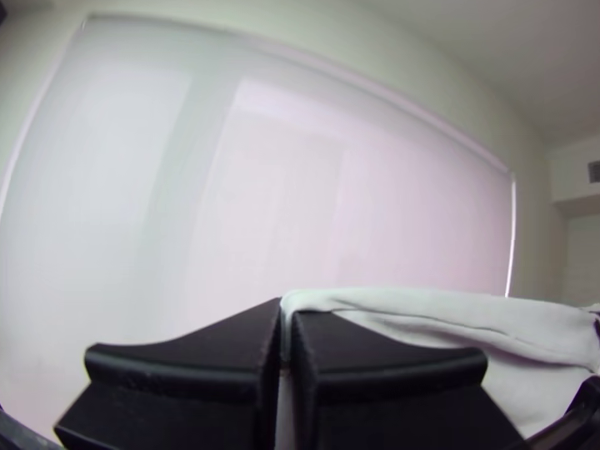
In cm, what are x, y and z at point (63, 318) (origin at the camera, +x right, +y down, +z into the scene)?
(-58.7, 23.5, 51.0)

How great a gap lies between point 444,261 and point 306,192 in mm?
499

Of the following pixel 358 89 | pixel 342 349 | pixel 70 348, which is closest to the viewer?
pixel 342 349

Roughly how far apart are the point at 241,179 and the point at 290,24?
0.499 metres

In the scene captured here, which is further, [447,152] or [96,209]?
[447,152]

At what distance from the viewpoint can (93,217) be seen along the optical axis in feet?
1.816

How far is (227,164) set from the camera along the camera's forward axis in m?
0.654

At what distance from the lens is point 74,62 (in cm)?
53.4

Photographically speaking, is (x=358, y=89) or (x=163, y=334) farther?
(x=358, y=89)

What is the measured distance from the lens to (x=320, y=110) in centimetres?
72.8

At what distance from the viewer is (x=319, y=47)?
2.362 ft

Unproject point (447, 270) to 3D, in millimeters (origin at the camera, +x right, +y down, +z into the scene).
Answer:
(472, 144, 831)

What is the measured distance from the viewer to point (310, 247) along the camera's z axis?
0.702m

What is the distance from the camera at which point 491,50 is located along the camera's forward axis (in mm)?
723

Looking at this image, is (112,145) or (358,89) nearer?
(112,145)

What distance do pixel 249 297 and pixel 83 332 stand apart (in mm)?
443

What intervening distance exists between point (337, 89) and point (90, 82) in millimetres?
697

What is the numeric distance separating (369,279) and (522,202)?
85.5 cm

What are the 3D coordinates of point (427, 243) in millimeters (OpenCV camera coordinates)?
(386, 56, 810)

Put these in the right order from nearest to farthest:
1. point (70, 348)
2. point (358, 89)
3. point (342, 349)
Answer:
point (342, 349) → point (70, 348) → point (358, 89)

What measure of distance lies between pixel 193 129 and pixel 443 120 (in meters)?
0.771

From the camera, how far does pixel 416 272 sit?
0.793 m

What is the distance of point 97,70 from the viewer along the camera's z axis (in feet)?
1.828
